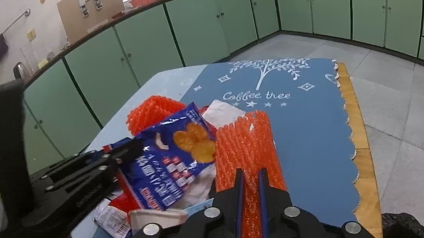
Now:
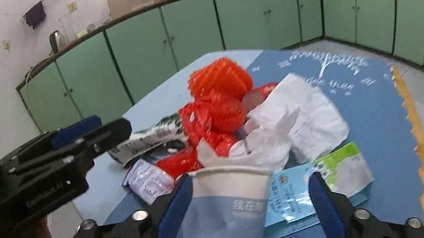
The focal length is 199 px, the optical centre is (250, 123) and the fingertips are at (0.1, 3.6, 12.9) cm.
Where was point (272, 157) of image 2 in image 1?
[194, 191]
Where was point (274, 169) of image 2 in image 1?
[198, 200]
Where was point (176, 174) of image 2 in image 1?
[125, 210]
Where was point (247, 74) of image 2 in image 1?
[180, 103]
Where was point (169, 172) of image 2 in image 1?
[121, 208]
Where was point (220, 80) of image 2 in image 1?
[151, 118]
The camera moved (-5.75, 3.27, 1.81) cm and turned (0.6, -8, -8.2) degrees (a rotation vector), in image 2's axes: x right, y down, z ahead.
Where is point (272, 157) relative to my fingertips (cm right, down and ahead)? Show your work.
Match in image 1: (194, 191)
Lens distortion: too large to triangulate
Estimated depth ≈ 17.3 cm
Right of the camera = (x − centre x) × depth / focal length = (272 − 250) × 17.3 / 199 = 1.9 cm
Down from the camera = (y − centre y) × depth / focal length = (157 − 123) × 17.3 / 199 = 3.0 cm
From the fingertips = (right, down, depth) − fingertips = (1.9, 3.0, 17.3) − (0.1, 3.6, 12.9) = (1.8, -0.6, 4.4) cm
Between the fingers? no
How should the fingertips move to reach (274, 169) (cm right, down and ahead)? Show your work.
Match in image 1: (198, 200)
Lens distortion: too large to triangulate
Estimated depth ≈ 17.2 cm
Right of the camera ≈ 2.2 cm
Down from the camera ≈ 4.1 cm
From the fingertips = (right, down, depth) − fingertips = (2.2, 4.1, 17.2) − (0.1, 3.6, 12.9) = (2.1, 0.5, 4.3) cm
Between the fingers? no
